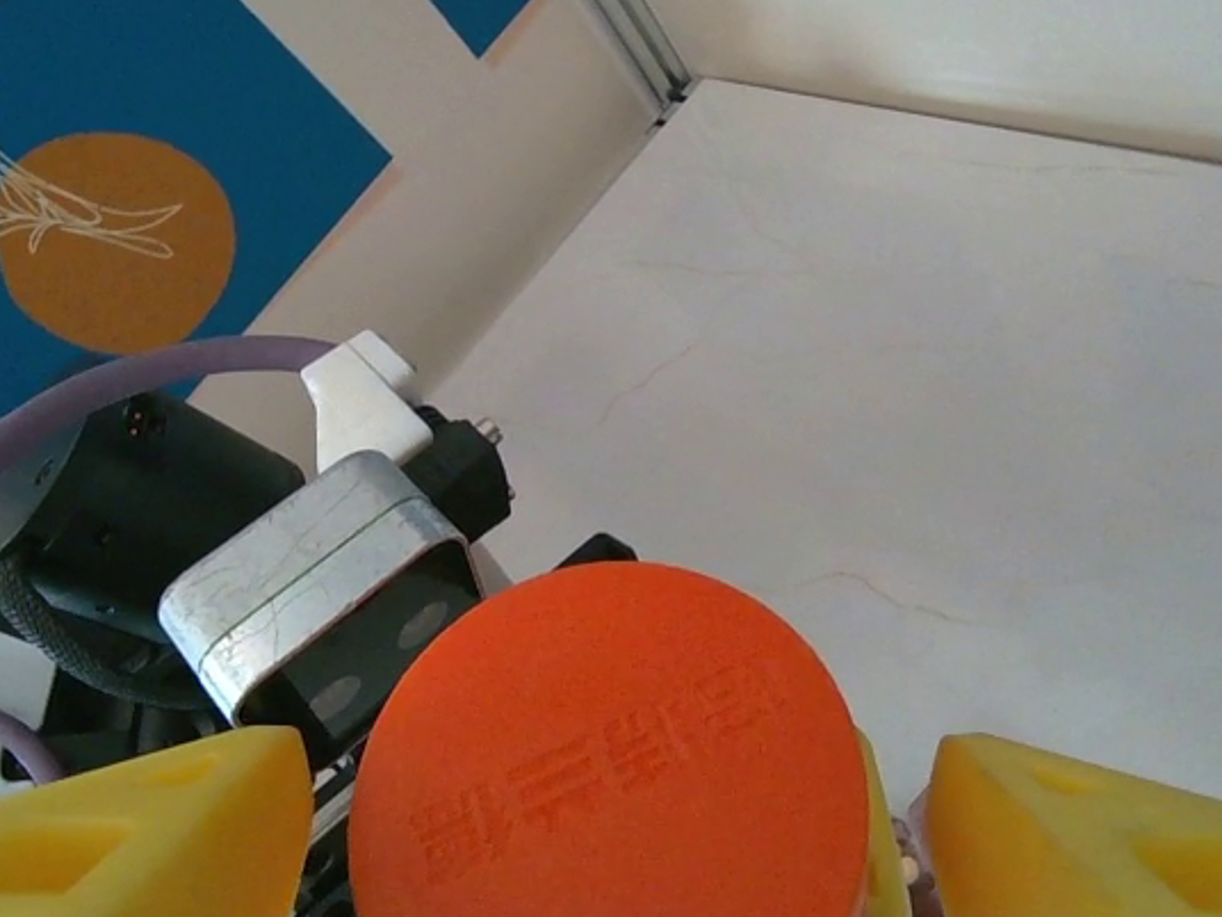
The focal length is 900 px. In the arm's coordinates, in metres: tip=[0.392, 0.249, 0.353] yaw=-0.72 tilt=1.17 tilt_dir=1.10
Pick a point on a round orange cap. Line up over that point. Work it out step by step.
Round orange cap: at (612, 806)
Spot straight below the gripper: (619, 772)
Offset right in the image ≈ 0.005 m
Offset up in the image ≈ -0.007 m
Image right, in the arm's axes = (cos(yaw), sin(yaw)) = (cos(-0.72), sin(-0.72)) = (0.752, -0.659)
Image up, in the arm's axes = (-sin(yaw), cos(yaw)) = (0.659, 0.752)
Move = offset right * image right + offset up * image up = 0.005 * (0.752, -0.659) + (-0.007) * (0.659, 0.752) = (-0.001, -0.009) m
New position = tip + move = (0.392, 0.249) + (-0.001, -0.009) = (0.391, 0.240) m
Length of the move = sqrt((-0.001)^2 + (-0.009)^2) = 0.009 m
Lined up before the move (within 0.02 m)? 0.009 < 0.02, so yes
